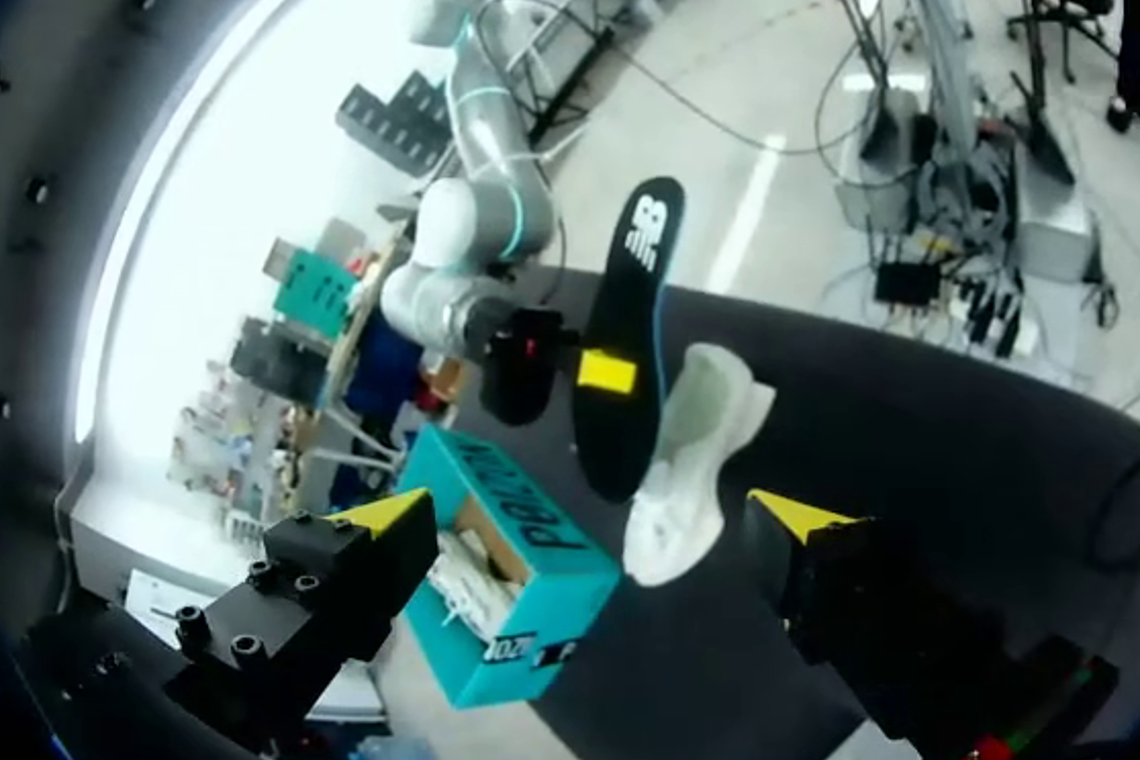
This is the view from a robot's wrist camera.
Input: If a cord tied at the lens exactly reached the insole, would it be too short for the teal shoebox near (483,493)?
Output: yes
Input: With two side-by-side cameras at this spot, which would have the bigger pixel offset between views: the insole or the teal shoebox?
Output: the insole
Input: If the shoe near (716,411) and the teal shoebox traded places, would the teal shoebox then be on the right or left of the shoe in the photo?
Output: right
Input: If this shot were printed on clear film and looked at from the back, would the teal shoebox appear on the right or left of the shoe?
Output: right
